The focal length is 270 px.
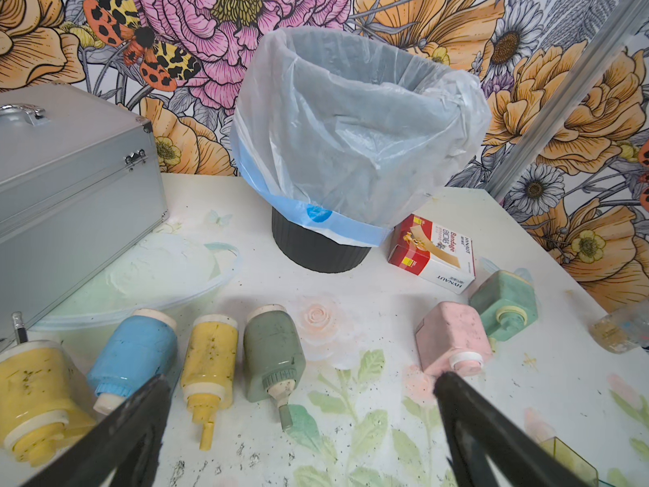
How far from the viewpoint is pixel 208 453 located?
0.267 metres

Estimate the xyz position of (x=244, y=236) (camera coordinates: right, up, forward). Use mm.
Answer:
(-141, 12, 466)

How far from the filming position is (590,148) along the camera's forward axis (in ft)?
2.036

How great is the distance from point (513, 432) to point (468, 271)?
44.8 centimetres

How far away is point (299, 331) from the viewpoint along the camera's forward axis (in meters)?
0.377

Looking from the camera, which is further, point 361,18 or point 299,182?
point 361,18

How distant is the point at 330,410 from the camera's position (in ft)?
1.055

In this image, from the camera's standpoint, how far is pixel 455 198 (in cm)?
73.0

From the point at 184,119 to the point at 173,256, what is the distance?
24.4cm

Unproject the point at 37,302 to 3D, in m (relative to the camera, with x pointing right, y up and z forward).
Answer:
(-0.324, -0.062, 0.289)

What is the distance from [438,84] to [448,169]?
10.1 cm

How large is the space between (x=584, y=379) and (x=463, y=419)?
0.515 m

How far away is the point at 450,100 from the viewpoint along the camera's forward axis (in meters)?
0.271

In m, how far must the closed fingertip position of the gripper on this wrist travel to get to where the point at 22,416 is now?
0.241

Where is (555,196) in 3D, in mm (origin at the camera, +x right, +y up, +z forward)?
(549, 107, 688)

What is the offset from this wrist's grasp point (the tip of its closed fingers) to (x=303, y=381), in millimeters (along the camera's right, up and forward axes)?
(-21, -108, 238)

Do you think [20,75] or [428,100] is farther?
[20,75]

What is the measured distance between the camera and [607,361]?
0.475 meters

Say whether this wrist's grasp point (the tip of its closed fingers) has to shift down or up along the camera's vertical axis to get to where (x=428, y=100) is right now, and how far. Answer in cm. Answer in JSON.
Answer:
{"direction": "up", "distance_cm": 17.1}

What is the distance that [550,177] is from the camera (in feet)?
2.282

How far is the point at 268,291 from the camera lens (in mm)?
405

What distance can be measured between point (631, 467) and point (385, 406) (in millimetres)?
311

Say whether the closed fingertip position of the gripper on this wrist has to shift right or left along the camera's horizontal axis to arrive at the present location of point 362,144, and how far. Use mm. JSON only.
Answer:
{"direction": "right", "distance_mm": 43}

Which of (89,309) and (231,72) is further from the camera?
(231,72)

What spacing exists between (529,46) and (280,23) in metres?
0.494

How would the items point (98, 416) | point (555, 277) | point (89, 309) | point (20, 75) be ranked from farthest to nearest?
point (555, 277) > point (20, 75) > point (89, 309) > point (98, 416)

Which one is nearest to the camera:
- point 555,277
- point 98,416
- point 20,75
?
point 98,416
